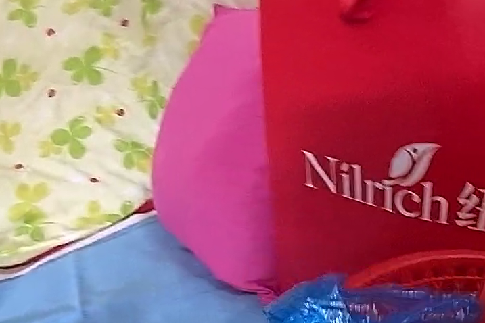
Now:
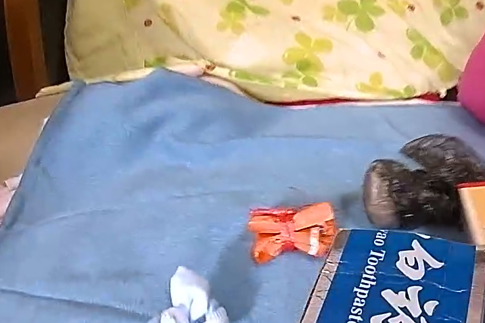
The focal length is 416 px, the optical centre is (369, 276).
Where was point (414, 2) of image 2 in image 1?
[122, 105]
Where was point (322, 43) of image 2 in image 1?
[40, 189]
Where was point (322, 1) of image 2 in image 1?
[38, 138]
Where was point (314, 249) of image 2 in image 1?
out of view
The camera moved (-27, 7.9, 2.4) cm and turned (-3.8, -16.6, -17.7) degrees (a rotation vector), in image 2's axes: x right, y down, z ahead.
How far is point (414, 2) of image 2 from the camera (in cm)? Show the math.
Match in image 1: (122, 105)
Lens distortion: too large to triangulate
Estimated depth ≈ 78.2 cm
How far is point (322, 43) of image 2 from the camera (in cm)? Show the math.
Match in image 1: (40, 189)
Lens distortion: too large to triangulate
Estimated depth ≈ 72.6 cm
